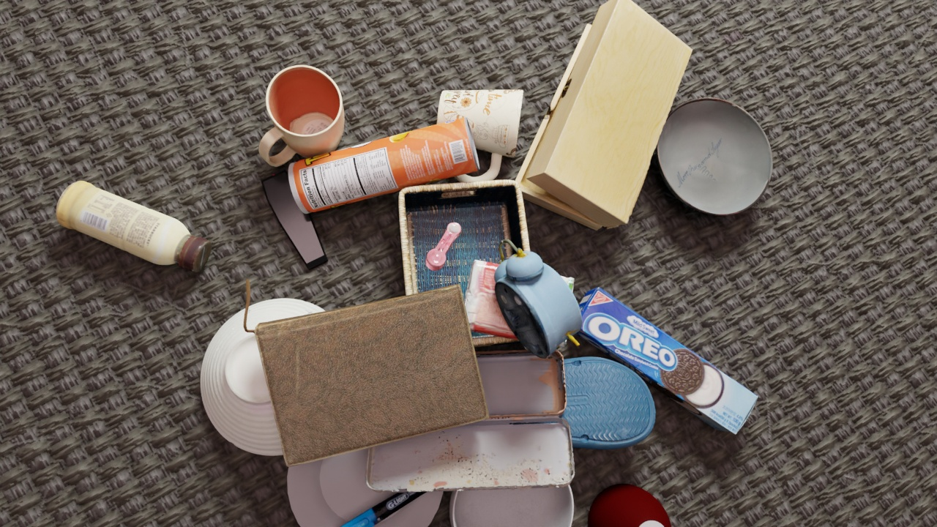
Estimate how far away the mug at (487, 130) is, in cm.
82.3
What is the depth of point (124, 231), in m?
0.73
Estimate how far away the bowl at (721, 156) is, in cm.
84.5
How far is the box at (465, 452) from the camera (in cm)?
72.0
